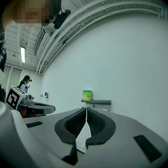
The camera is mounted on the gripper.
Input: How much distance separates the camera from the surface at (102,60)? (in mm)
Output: 526
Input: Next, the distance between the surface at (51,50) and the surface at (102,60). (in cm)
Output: 176.4
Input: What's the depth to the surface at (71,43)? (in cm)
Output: 111.4
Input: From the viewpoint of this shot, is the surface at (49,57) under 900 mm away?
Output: no
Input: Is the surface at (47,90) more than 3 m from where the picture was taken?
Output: no
